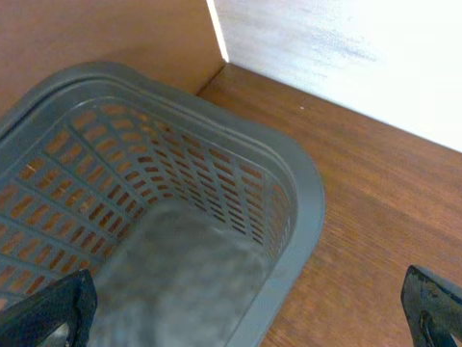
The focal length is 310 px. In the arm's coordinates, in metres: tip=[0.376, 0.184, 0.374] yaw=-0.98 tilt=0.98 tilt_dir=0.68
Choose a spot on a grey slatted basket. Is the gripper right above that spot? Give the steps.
Grey slatted basket: at (298, 193)
Where the gripper would land: (270, 317)
Error right in the picture ≈ 0.021 m
Error up in the picture ≈ 0.076 m
Picture right, in the arm's axes = (cos(yaw), sin(yaw)) = (cos(-0.98), sin(-0.98)) = (0.557, -0.830)
Picture up, in the arm's axes = (-sin(yaw), cos(yaw)) = (0.830, 0.557)
Move = error right × picture right + error up × picture up = 0.021 × (0.557, -0.830) + 0.076 × (0.830, 0.557) = (0.075, 0.025) m
Target = tip + move = (0.376, 0.184) + (0.075, 0.025) = (0.451, 0.209) m
Distance to move = √(0.075² + 0.025²) = 0.079 m
Lined up (within 0.02 m)? 0.079 ≥ 0.02, so no
